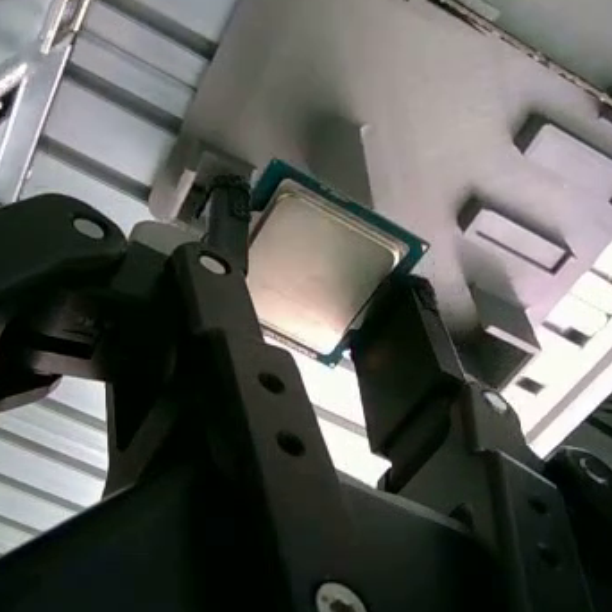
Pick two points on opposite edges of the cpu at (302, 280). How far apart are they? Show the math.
True span ≈ 3.3 cm
Opposite edges: (272, 332), (350, 201)
Span in the image = √((350 - 272)² + (332 - 201)²) = 152 px
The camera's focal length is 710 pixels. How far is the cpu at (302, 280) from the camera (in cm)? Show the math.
Distance = focal length · true span / span in the image = 710 · 3.3 / 152 = 15.4 cm
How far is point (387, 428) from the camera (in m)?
0.14
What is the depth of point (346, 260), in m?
0.15
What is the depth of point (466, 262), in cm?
36.8
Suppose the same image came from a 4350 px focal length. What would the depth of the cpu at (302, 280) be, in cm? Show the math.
Distance = focal length · true span / span in the image = 4350 · 3.3 / 152 = 94.4 cm
